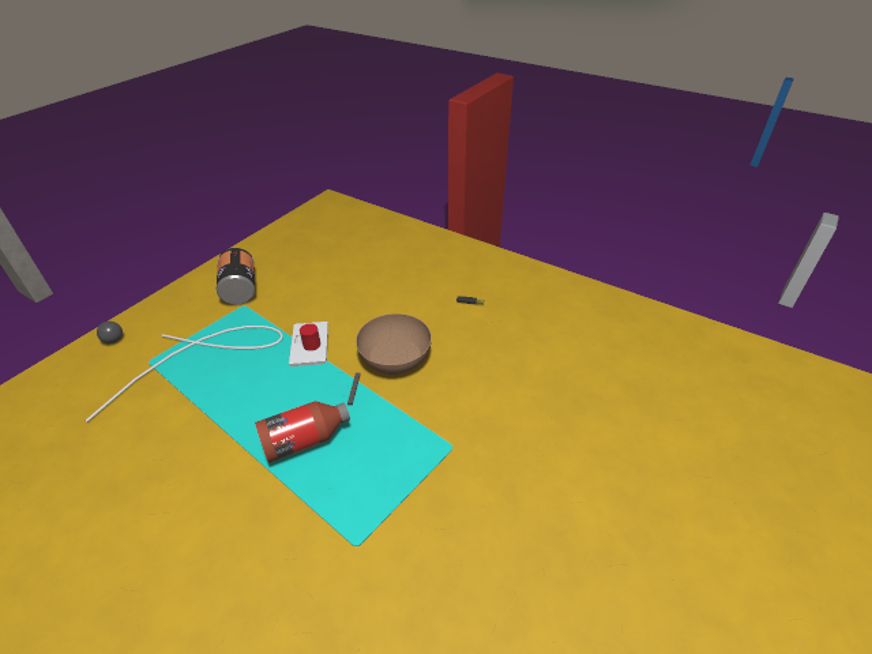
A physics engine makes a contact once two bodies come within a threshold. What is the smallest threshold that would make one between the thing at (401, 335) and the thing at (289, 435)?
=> about 9.2 cm
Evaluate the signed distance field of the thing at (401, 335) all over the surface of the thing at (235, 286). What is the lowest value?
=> about 27.2 cm
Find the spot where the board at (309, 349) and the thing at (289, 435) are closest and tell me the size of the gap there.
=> about 12.9 cm
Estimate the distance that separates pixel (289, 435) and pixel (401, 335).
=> about 31.0 cm
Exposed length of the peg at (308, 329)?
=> about 3.9 cm
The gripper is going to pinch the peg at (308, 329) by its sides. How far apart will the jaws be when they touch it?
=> about 3.3 cm
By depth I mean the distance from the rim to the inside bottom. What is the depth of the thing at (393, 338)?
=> about 4.4 cm
